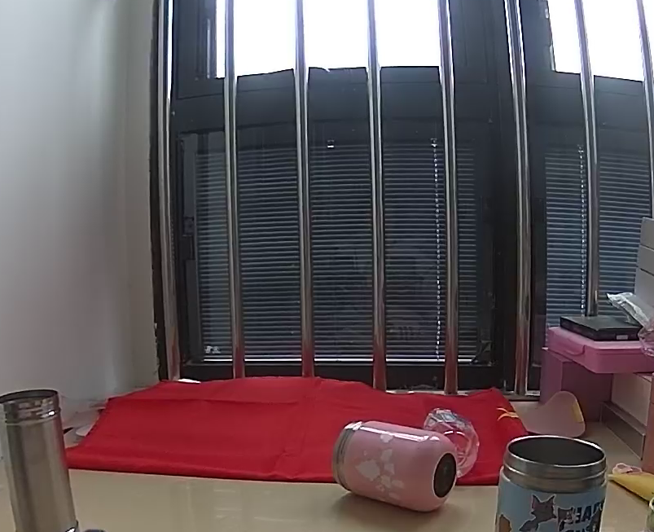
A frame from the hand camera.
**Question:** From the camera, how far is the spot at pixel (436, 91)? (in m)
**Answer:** 1.121m

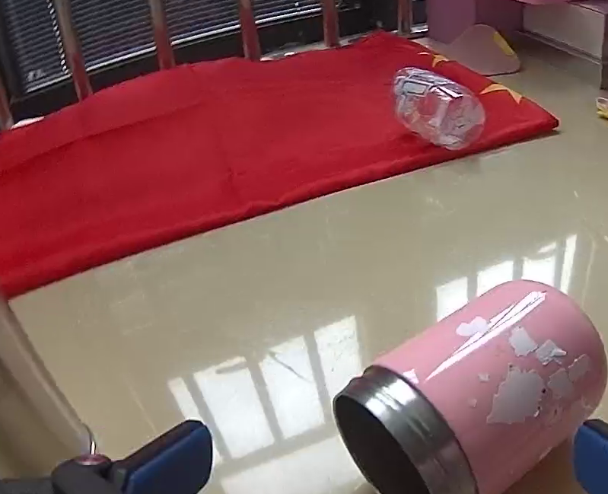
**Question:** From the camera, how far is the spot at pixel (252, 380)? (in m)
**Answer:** 0.335m

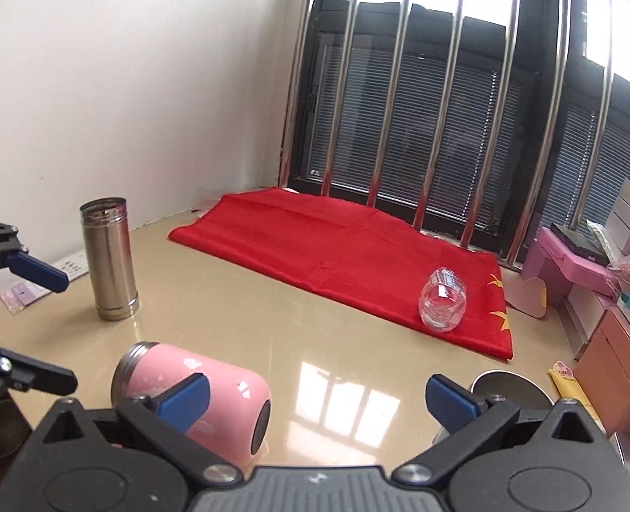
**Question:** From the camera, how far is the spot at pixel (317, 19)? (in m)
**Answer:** 0.772m

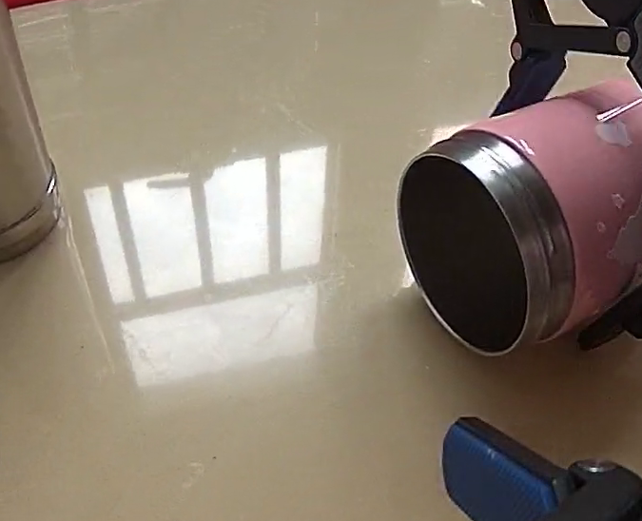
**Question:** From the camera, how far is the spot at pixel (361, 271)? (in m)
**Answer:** 0.291m

